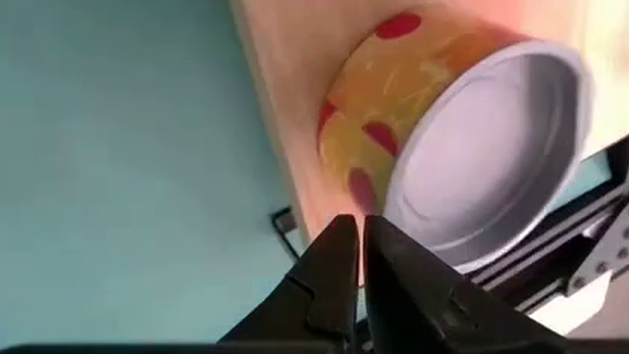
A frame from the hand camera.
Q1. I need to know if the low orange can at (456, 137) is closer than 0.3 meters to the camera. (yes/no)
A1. yes

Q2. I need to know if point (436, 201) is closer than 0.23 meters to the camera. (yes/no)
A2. yes

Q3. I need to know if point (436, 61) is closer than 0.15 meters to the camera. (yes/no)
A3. yes

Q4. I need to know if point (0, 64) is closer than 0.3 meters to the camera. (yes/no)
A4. yes

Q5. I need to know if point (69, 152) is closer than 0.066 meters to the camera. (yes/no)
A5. no

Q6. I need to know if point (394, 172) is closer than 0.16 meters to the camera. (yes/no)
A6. yes

